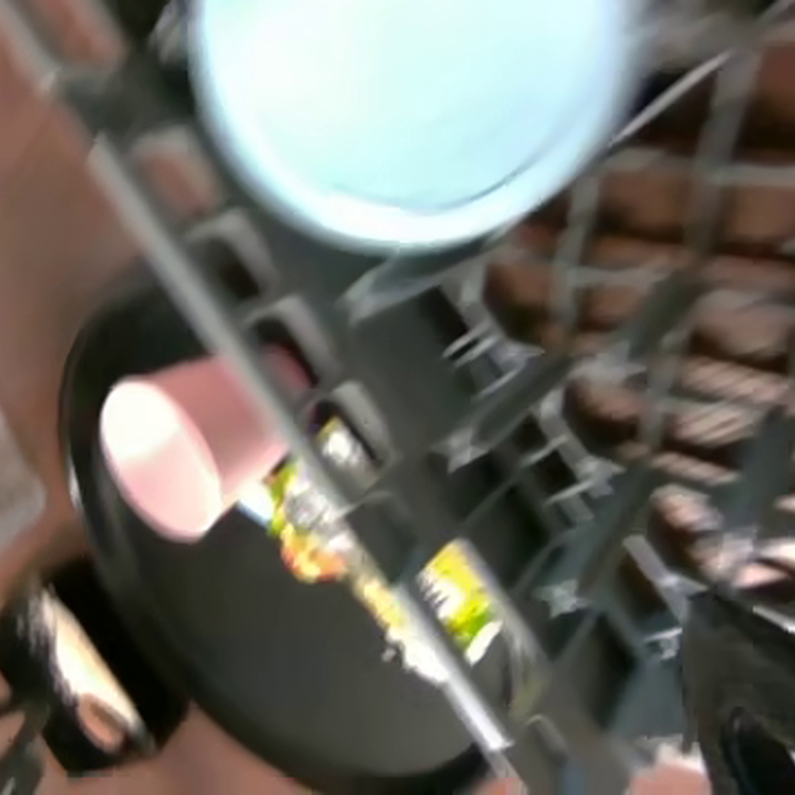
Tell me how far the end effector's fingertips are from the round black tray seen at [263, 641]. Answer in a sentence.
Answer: From the fingertips, the distance to the round black tray seen at [263, 641] comes to 42.0 cm.
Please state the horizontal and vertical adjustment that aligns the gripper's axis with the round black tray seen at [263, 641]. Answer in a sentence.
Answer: Aligning the claw with the round black tray seen at [263, 641] in the end effector's frame takes 4.2 cm left and 28.7 cm down.
